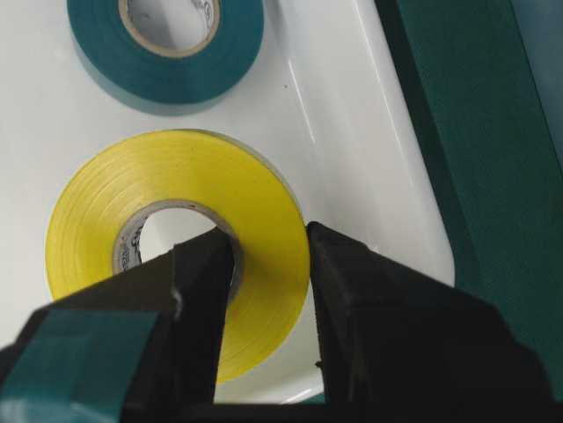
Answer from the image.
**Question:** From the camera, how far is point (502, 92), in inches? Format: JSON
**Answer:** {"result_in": 10.8}

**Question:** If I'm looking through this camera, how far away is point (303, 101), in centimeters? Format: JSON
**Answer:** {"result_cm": 24.8}

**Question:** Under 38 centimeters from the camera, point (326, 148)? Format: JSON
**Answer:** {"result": true}

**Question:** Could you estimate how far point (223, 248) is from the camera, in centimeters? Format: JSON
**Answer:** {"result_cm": 13.2}

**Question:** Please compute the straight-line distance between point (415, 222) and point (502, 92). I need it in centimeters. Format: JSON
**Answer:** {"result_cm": 9.8}

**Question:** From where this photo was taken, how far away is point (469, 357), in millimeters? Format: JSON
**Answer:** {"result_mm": 79}

